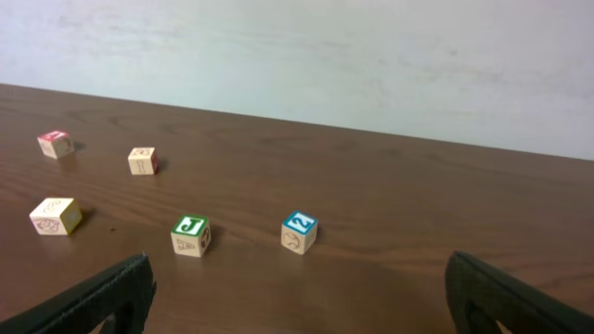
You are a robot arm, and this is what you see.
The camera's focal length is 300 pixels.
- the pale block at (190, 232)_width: 0.041 m.
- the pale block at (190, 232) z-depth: 0.305 m.
